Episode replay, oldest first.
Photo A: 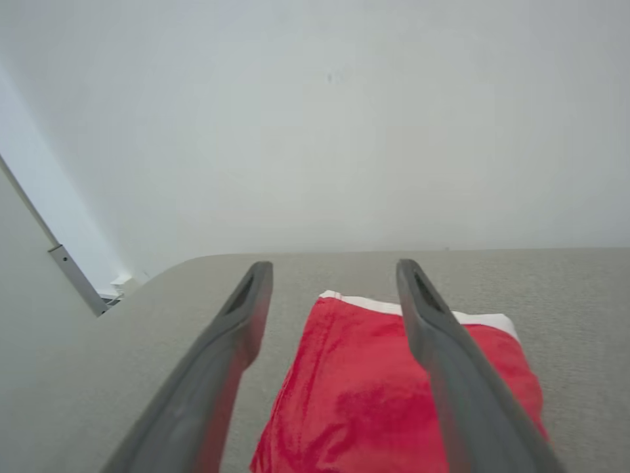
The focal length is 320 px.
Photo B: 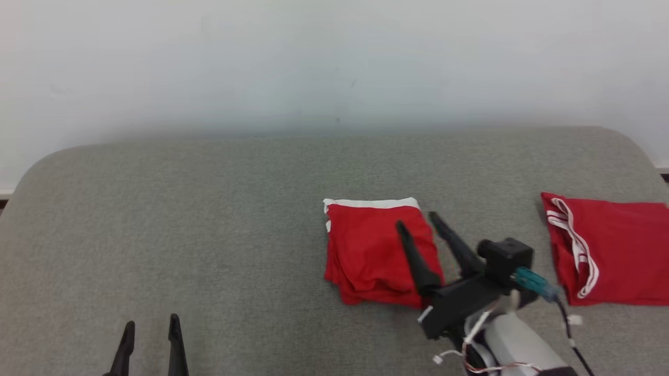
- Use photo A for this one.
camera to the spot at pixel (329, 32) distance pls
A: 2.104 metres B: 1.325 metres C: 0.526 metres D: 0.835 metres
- C
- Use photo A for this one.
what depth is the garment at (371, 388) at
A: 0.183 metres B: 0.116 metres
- A
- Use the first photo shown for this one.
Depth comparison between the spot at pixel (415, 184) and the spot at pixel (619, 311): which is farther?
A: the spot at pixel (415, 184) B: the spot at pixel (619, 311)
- A
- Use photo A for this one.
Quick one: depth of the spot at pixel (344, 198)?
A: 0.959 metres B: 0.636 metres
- B
